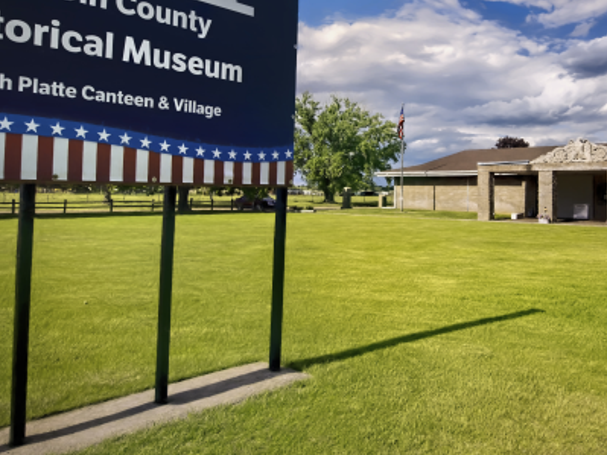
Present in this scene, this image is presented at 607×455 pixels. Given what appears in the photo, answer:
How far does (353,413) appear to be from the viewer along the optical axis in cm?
505

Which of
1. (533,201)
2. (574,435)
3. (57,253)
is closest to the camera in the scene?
(574,435)

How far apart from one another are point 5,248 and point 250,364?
45.5 ft

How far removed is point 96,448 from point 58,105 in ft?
8.66

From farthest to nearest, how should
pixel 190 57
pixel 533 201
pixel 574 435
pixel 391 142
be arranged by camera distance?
1. pixel 391 142
2. pixel 533 201
3. pixel 190 57
4. pixel 574 435

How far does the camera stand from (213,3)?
5.75 m

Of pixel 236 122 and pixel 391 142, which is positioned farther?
pixel 391 142

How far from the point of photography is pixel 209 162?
569 cm

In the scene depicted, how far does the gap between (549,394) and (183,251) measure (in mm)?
13681

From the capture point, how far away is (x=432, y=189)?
42499 millimetres

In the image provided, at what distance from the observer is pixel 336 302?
32.2 ft

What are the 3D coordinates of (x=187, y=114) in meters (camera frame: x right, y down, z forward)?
(-1.05, -1.10, 5.55)

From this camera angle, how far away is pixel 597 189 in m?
33.2

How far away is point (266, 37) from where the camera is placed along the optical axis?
6171 mm

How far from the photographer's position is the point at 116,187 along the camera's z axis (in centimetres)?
531

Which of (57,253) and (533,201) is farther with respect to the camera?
(533,201)

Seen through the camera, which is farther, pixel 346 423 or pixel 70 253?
pixel 70 253

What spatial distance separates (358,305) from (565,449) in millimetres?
5551

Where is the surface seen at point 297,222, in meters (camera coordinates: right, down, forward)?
(-0.08, -0.35, 31.16)

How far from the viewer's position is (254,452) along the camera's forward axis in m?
4.47

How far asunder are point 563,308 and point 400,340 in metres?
3.33

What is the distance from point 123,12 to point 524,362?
17.7 ft

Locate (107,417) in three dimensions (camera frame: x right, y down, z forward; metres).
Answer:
(-1.59, 1.58, 5.34)
